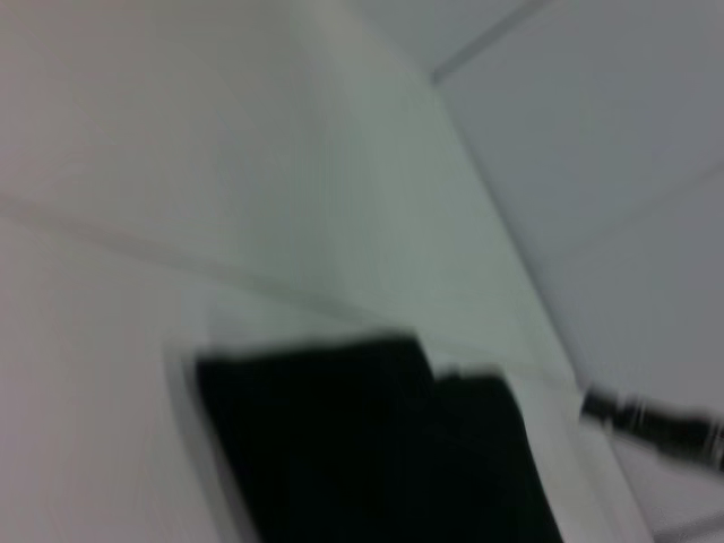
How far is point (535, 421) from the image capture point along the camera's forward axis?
671 millimetres

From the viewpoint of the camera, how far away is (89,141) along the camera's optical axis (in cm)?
36.1

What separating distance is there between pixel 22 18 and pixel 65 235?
0.454 feet

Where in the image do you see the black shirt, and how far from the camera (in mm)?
[372, 447], 407 mm

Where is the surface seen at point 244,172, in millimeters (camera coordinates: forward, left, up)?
(470, 75, 70)

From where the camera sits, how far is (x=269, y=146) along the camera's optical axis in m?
0.518

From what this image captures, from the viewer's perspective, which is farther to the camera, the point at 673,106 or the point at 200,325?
the point at 673,106

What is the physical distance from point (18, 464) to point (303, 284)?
237 millimetres

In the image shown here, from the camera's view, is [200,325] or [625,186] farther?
[625,186]

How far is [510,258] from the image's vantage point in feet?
2.921

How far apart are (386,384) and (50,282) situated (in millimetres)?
230

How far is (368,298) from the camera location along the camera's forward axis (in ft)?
1.705

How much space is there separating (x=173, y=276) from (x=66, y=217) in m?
0.061

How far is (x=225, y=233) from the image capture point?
415 mm

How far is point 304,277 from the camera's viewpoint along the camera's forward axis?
0.461 metres

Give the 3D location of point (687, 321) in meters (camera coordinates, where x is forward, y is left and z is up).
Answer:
(0.820, -0.392, -0.054)

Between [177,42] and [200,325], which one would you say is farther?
[177,42]

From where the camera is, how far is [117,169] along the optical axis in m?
0.367
